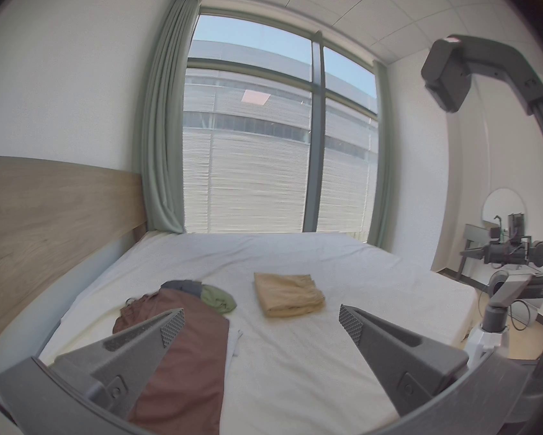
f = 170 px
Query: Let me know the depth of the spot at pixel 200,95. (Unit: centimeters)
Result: 126.3 centimeters
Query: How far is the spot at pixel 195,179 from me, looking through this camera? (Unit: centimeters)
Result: 137.0 centimeters
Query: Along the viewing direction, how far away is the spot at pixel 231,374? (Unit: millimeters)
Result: 273 millimeters
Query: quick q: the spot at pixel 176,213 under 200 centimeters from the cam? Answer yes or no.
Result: yes
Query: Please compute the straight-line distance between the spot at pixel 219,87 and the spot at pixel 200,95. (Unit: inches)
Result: 8.0 inches
